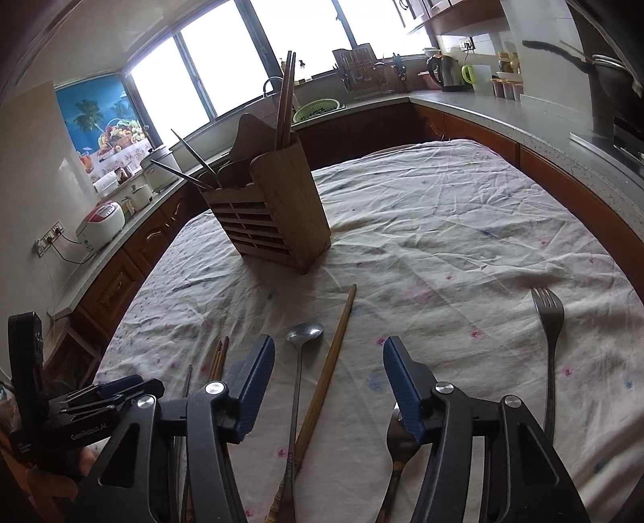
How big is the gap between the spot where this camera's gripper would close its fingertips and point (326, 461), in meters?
0.087

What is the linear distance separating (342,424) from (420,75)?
73.52 inches

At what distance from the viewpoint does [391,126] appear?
1109mm

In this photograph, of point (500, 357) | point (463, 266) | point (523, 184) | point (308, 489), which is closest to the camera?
point (308, 489)

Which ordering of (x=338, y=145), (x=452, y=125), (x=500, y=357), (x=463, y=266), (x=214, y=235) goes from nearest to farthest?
1. (x=500, y=357)
2. (x=463, y=266)
3. (x=214, y=235)
4. (x=452, y=125)
5. (x=338, y=145)

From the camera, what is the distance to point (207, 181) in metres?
0.291

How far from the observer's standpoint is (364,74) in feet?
3.886

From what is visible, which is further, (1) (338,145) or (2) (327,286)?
(1) (338,145)

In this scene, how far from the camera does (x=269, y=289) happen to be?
27.9 centimetres

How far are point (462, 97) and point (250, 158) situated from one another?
3.172 feet

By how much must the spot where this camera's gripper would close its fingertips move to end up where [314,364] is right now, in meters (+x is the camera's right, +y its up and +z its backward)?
(-0.011, -0.035, -0.063)

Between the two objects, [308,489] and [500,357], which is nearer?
[308,489]

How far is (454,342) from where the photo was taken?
16.5 cm

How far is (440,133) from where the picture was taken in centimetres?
79.0

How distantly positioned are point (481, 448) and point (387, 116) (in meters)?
1.365

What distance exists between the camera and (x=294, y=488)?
0.395 feet

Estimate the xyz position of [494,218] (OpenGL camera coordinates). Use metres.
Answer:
(0.196, 0.068, -0.238)

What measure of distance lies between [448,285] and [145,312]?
45.7cm

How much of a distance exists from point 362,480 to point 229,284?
276 millimetres

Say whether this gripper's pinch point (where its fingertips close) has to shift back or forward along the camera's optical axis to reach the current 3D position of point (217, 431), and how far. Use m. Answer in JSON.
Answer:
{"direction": "back", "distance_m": 0.073}

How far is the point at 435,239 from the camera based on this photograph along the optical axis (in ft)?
0.816

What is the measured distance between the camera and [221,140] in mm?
1703

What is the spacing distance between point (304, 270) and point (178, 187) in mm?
1435

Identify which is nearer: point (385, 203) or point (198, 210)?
point (385, 203)

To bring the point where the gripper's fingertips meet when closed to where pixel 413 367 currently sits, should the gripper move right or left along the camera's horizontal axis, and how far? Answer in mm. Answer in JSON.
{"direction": "right", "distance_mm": 33}

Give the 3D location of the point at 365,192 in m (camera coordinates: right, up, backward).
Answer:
(0.060, 0.133, -0.378)

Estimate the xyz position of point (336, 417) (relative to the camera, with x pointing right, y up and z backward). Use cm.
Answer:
(0.6, -9.9, -15.4)
